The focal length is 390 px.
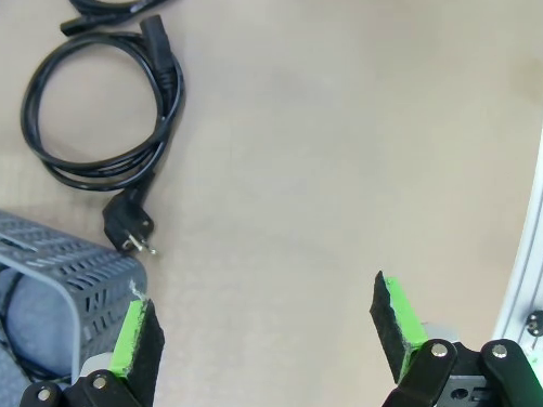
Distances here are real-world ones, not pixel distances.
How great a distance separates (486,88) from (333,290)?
214mm

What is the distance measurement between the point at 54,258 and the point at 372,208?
238 millimetres

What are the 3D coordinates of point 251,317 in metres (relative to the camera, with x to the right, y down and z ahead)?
(-0.016, 0.094, 0.315)

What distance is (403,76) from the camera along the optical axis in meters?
0.295

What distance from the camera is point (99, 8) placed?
0.991ft

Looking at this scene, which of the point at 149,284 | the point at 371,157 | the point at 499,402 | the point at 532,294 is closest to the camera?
the point at 499,402

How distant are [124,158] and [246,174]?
9.9 cm

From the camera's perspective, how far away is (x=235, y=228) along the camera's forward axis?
12.29 inches

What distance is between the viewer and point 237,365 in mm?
318

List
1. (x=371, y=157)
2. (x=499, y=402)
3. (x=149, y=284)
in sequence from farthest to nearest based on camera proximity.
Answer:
(x=149, y=284) > (x=371, y=157) > (x=499, y=402)

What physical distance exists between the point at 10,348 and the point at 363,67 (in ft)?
1.406

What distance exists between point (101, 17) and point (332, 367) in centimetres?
36.7

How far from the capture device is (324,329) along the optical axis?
1.018 feet

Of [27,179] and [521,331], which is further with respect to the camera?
[521,331]

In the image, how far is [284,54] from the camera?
302 millimetres

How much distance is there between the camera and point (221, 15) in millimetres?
305

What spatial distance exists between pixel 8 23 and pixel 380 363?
0.500 metres

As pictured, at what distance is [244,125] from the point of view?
0.308m

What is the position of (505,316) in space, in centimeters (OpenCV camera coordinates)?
(30.3, 14.7, 43.3)

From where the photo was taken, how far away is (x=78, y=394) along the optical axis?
88 millimetres

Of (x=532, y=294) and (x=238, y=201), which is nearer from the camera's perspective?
(x=238, y=201)

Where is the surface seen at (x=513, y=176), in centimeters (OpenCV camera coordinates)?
(20.5, -2.2, 29.1)

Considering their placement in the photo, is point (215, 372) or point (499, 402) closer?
point (499, 402)
